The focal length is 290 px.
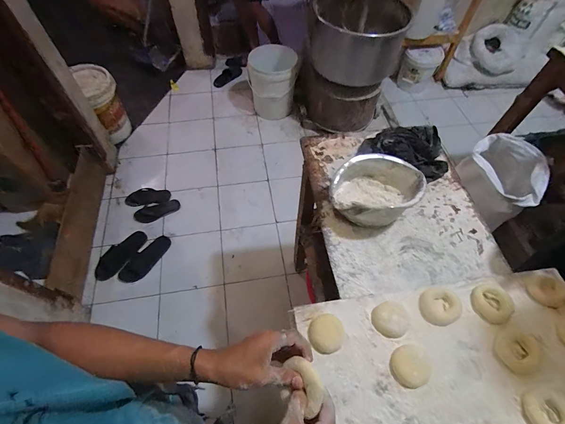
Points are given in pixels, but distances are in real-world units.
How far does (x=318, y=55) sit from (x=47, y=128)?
143.4 cm

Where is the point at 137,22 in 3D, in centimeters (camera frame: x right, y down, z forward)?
(-99.1, -129.0, 198.9)

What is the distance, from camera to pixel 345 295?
598 mm

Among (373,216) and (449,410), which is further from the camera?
(373,216)

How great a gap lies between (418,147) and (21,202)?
1807 mm

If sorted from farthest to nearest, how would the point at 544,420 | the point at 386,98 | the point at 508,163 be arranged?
the point at 386,98
the point at 508,163
the point at 544,420

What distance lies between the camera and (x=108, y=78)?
168.2cm

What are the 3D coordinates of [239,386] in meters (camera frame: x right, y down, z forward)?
(-0.052, 0.212, 0.355)

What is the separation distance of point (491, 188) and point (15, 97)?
2039 millimetres

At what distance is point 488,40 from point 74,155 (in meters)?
2.877

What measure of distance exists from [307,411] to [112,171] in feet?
5.540

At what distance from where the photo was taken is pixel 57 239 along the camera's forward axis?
1416 millimetres

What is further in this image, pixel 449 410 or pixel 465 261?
pixel 465 261

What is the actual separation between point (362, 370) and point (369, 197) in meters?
0.385

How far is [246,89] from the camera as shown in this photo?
2.041m

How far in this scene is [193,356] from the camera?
1.192 ft

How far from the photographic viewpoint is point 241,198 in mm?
1627

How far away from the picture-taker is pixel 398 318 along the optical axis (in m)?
0.532

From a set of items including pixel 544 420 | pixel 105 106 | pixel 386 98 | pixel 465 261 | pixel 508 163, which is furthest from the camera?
pixel 386 98

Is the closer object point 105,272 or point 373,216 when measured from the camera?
point 373,216

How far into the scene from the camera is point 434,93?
212.9 centimetres

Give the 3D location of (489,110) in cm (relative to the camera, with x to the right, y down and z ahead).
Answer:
(157.0, -77.1, 221.6)

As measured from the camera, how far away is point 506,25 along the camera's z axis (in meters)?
2.085
